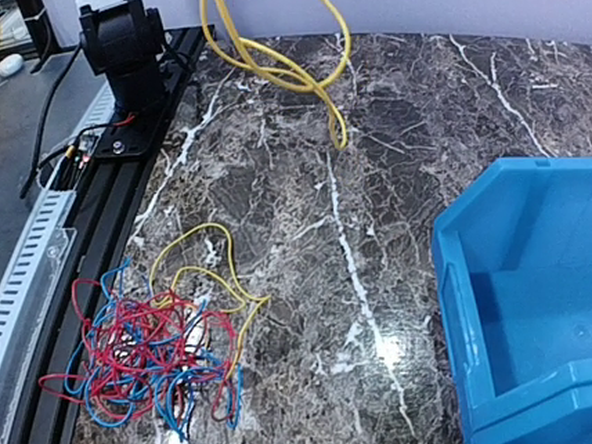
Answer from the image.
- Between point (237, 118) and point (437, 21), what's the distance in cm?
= 36.1
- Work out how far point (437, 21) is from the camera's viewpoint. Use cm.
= 65.2
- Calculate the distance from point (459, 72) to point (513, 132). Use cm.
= 12.4
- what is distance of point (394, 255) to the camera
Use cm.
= 37.8
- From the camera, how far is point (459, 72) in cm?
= 54.8
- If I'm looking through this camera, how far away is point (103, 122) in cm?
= 53.6
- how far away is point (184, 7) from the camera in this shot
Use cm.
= 66.2
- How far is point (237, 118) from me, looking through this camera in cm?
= 51.9
